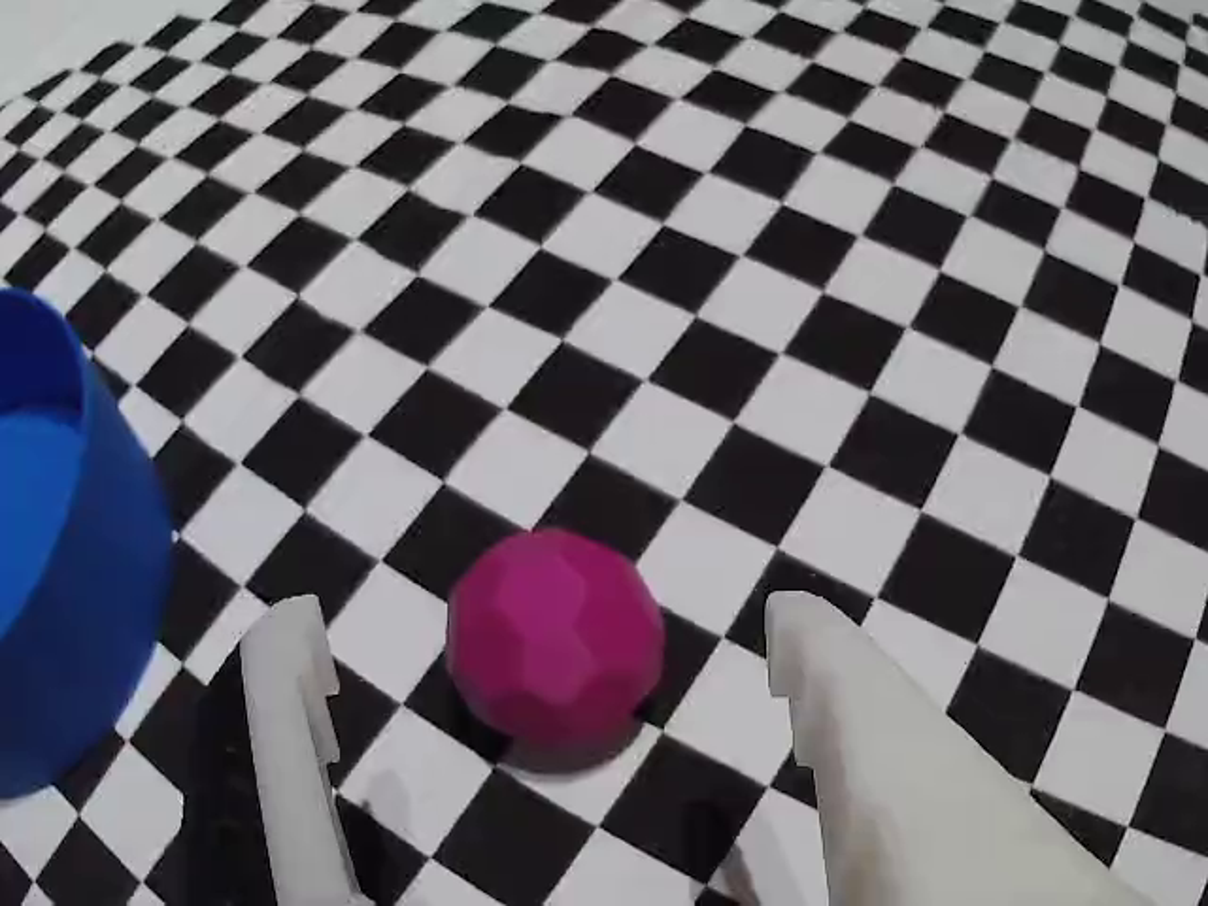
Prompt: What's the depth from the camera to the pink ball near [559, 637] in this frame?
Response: 14.3 centimetres

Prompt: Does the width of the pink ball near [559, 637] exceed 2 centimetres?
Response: yes

